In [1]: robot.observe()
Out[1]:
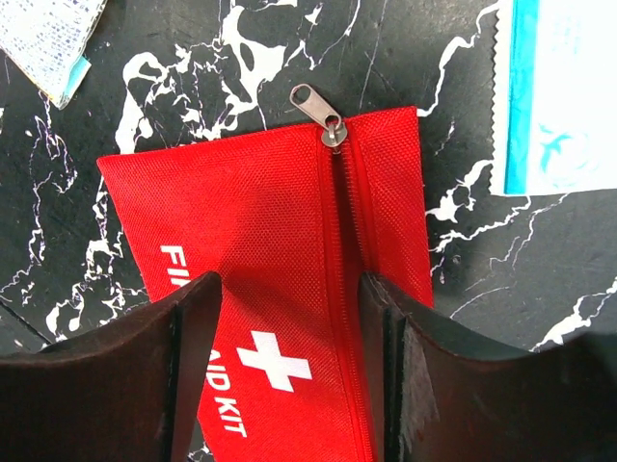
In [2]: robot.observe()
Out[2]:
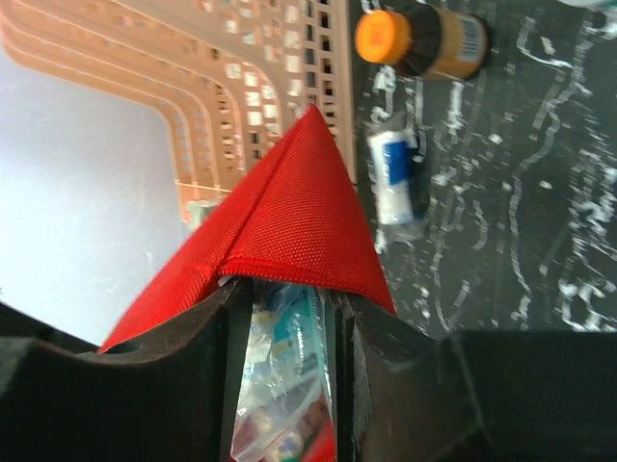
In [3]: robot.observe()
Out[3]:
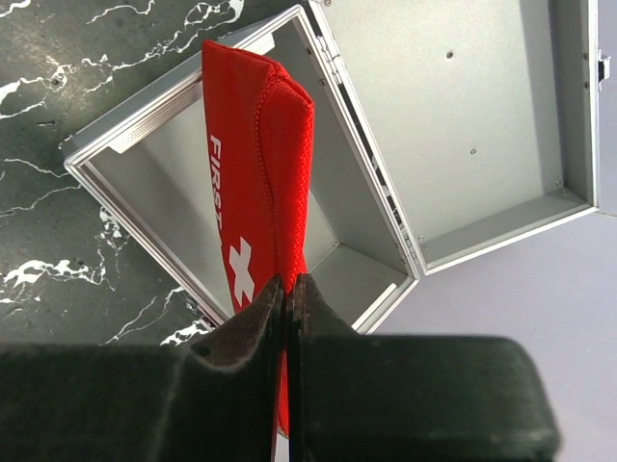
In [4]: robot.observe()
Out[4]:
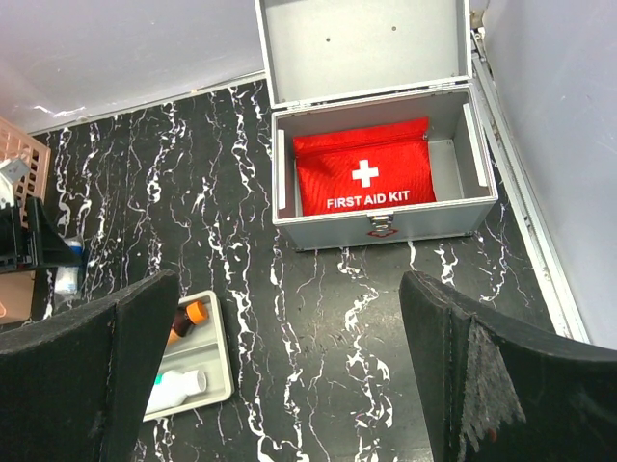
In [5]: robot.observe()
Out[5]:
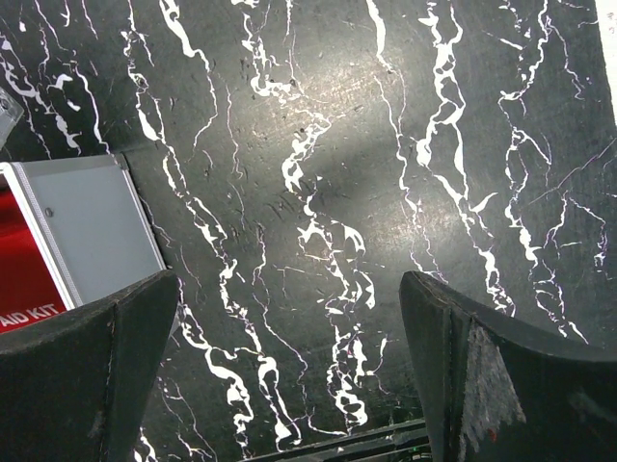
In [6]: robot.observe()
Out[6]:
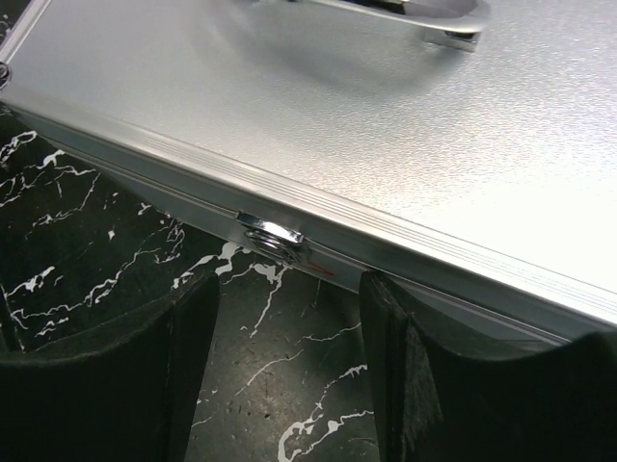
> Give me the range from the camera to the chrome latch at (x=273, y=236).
15.0 cm.
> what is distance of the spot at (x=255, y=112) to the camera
12.8 cm.
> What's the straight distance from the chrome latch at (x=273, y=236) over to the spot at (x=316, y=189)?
3.9 cm.
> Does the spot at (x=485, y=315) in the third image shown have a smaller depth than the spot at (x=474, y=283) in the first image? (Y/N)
N.
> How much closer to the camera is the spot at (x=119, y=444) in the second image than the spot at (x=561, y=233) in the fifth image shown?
26.1 cm.
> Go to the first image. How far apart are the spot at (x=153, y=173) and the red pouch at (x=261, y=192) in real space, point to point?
5.0 cm.
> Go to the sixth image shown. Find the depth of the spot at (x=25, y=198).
31.9 cm.
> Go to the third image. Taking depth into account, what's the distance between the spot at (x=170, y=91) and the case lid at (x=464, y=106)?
23.0 cm.
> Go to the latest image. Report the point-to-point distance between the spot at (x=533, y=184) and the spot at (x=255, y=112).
9.0 cm.
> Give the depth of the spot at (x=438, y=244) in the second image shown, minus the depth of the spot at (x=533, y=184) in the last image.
22.8 cm.
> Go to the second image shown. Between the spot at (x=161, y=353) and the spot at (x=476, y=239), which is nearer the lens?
The spot at (x=161, y=353).
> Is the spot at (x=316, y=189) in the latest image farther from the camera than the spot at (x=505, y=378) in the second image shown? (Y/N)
Y.
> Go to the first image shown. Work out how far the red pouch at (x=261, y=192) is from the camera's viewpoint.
14.0 cm.
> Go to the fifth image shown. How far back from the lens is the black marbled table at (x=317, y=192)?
31.5 cm.
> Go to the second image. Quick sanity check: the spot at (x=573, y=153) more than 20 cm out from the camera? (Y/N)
Y.
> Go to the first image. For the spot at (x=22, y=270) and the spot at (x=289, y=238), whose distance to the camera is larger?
The spot at (x=22, y=270).
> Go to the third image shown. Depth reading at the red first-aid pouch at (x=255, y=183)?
14.9 cm.
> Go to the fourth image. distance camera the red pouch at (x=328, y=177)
53.4 cm.
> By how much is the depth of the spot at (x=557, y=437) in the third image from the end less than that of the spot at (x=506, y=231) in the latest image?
4.4 cm.
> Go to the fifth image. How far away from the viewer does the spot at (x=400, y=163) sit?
30.4 cm.
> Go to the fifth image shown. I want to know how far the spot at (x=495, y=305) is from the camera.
32.9 cm.
